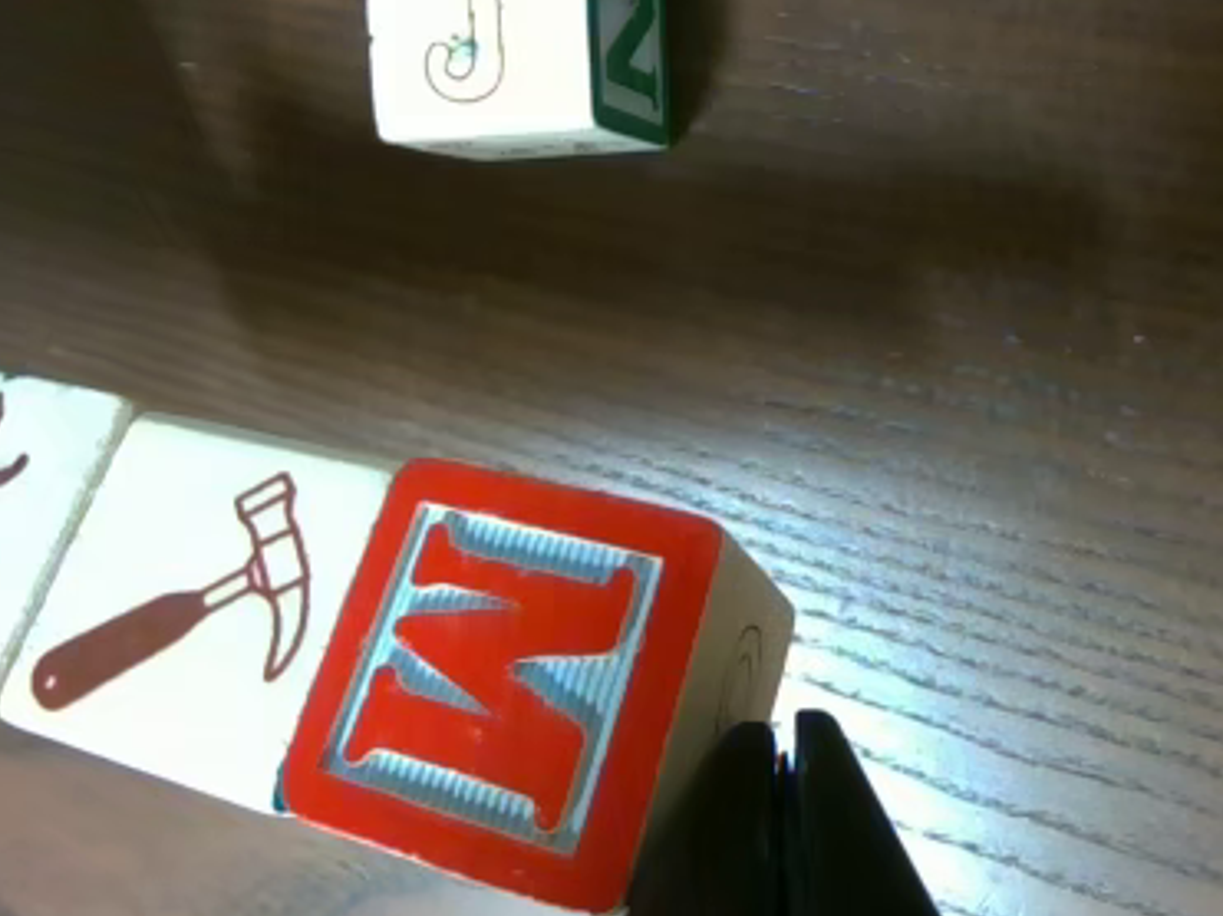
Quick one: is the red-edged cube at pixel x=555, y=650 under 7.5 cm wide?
yes
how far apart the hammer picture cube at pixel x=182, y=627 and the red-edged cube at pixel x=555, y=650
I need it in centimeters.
The distance is about 3.9 cm.
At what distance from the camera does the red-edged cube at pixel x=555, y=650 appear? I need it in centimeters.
Approximately 8.4 cm.
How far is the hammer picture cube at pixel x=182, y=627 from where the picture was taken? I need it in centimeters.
I'd estimate 9.7 cm.
